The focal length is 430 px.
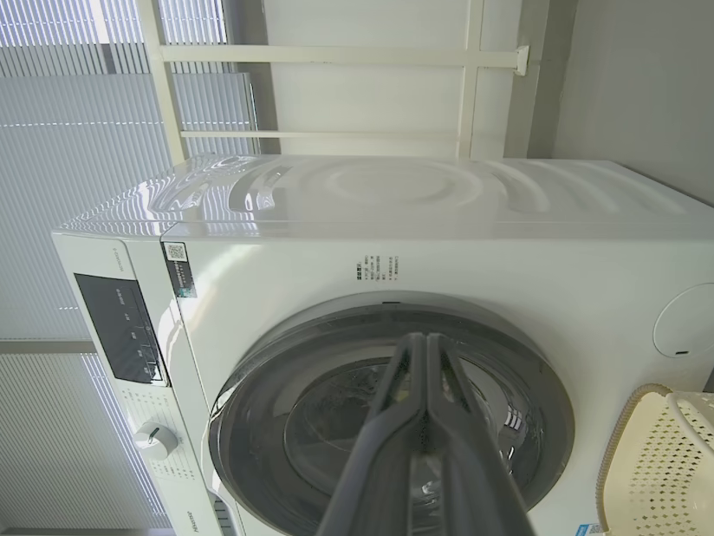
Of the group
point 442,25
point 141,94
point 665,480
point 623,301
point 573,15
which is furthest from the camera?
point 141,94

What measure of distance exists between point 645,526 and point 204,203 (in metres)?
0.71

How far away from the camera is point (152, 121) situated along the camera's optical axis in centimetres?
126.9

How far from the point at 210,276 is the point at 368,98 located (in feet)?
2.73

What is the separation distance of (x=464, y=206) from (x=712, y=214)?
30.9 cm

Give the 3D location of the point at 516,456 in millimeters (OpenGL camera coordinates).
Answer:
(203, -241, -513)

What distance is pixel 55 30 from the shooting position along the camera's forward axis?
118.8 cm

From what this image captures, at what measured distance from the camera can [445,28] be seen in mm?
1071

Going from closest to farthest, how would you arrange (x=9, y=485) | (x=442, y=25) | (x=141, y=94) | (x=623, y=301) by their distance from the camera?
(x=623, y=301) < (x=442, y=25) < (x=141, y=94) < (x=9, y=485)

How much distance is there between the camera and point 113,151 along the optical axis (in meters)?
1.31

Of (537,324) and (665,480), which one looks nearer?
(537,324)

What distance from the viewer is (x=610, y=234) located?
417 mm

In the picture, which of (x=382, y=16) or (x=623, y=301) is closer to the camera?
(x=623, y=301)

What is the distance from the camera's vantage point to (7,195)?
4.603 ft

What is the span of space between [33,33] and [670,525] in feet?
5.71

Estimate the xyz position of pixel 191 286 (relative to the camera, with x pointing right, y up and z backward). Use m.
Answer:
(-0.170, -0.020, -0.466)

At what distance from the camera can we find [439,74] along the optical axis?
42.57 inches

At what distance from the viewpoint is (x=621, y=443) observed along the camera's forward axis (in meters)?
0.52

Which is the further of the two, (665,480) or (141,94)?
(141,94)

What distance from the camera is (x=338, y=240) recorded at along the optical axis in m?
0.43

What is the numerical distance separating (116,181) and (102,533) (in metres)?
1.83

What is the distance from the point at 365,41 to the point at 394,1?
119 mm

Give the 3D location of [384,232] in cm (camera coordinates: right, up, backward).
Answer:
(2.9, 3.6, -43.8)
